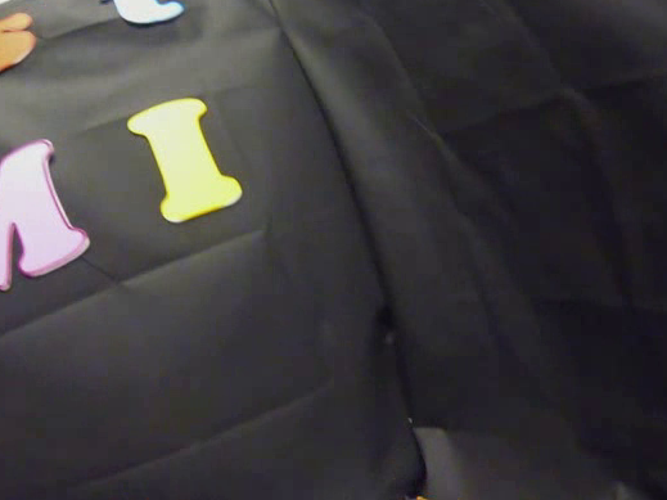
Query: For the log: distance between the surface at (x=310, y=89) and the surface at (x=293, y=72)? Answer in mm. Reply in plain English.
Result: 76 mm
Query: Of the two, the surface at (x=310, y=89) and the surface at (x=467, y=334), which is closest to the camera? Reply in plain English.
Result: Should be the surface at (x=467, y=334).
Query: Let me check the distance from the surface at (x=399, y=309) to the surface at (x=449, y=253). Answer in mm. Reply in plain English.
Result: Just about 226 mm.
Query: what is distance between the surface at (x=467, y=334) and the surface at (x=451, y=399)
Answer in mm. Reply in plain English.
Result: 213 mm
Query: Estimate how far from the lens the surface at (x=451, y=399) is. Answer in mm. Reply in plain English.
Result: The depth is 938 mm.
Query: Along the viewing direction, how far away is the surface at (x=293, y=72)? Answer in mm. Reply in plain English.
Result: It's roughly 1048 mm from the lens.
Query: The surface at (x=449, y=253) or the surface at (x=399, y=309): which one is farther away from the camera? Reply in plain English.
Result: It's the surface at (x=399, y=309).
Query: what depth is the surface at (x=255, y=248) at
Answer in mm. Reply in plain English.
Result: 887 mm from the camera.
